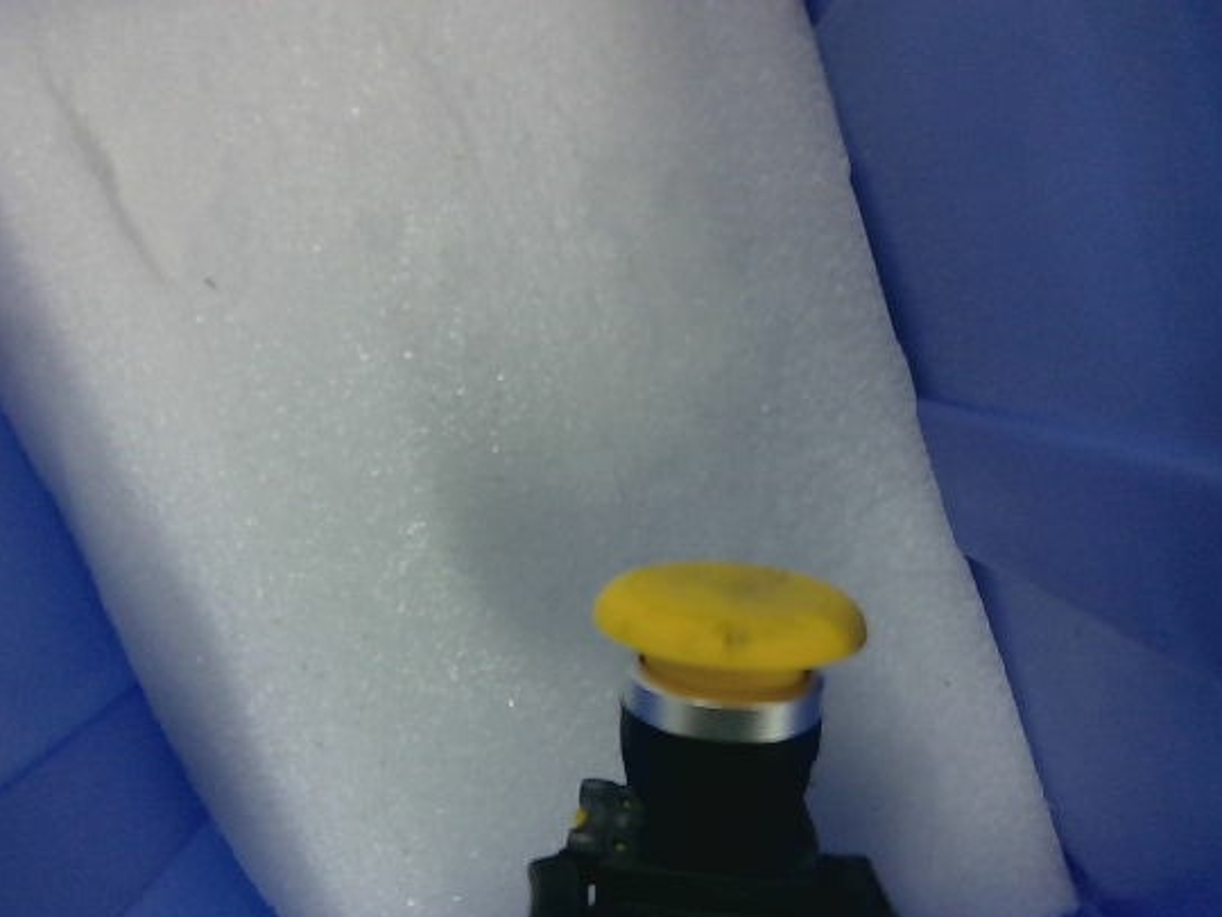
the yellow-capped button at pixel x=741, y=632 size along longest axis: 1.6 inches.
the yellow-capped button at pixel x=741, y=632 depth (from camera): 6.0 inches.
